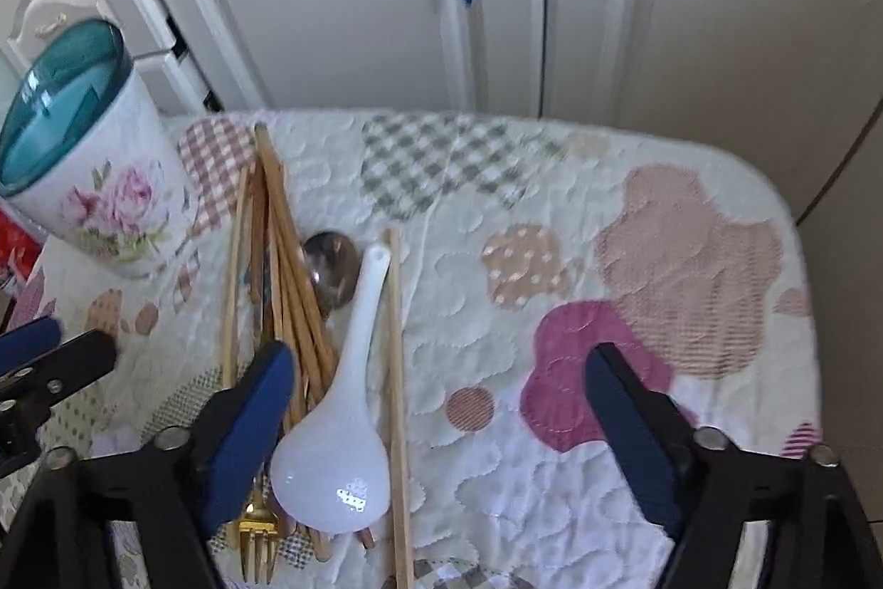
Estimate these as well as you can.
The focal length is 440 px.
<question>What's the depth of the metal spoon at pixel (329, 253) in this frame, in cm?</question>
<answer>22.5cm.</answer>
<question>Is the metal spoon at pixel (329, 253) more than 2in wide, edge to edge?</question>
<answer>No.</answer>
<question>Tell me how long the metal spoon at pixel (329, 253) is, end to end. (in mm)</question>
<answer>40mm.</answer>
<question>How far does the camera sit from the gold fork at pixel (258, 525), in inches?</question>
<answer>6.0in.</answer>
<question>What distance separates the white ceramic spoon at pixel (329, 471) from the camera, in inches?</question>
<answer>6.3in.</answer>
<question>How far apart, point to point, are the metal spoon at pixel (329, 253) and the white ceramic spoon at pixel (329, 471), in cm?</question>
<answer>11.0cm.</answer>
